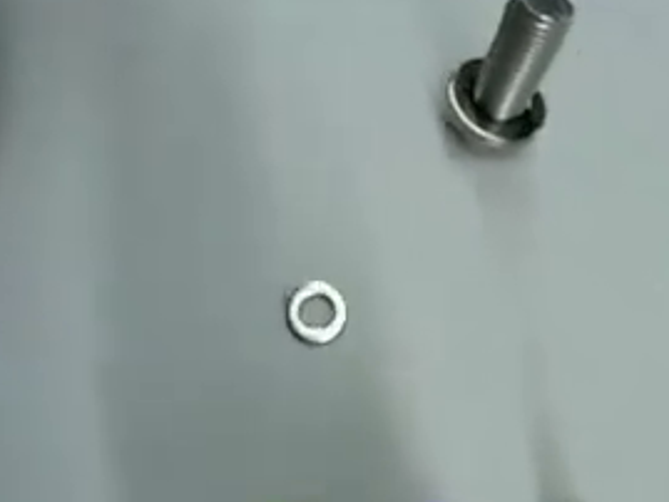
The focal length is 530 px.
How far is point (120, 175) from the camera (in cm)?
17.4
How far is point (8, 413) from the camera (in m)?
0.151
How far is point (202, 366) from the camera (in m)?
0.158
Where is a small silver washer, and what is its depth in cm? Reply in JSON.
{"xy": [307, 331], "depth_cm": 16.1}
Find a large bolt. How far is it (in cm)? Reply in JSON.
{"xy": [493, 93], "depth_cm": 15.6}
